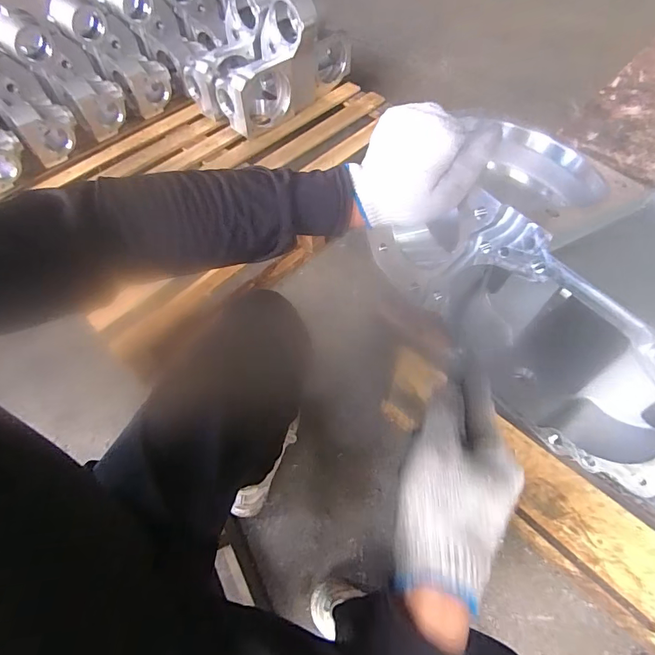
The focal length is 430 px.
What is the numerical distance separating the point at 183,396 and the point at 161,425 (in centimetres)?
7.5

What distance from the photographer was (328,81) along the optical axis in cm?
130.6

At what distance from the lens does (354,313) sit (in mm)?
1094

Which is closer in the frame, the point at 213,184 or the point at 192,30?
the point at 213,184

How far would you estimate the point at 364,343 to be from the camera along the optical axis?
3.480 feet

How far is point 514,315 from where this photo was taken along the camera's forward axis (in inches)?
16.65

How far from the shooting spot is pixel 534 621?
0.776 meters

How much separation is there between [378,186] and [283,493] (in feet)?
2.424

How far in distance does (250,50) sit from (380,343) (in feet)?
3.016

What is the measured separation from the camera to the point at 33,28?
1008mm

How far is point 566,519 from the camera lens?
706 millimetres

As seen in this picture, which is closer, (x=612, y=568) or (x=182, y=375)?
(x=612, y=568)

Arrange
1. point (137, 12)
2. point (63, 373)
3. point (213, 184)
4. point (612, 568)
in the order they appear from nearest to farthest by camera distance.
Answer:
point (213, 184) → point (612, 568) → point (63, 373) → point (137, 12)

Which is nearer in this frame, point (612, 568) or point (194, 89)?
point (612, 568)

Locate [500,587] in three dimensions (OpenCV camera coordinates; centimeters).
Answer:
(29.6, 44.6, 79.6)

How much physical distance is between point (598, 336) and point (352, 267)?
2.459 feet

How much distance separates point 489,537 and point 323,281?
894 mm

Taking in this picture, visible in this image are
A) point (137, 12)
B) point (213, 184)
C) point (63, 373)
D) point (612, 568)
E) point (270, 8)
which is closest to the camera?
point (213, 184)

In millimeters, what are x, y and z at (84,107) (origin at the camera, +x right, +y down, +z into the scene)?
(-686, -622, 1124)

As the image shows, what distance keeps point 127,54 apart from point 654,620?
171.1cm

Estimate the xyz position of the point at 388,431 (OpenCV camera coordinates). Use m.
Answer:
(0.128, 0.221, 0.949)

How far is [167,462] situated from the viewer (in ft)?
2.919

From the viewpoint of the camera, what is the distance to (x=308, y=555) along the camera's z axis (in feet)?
2.699
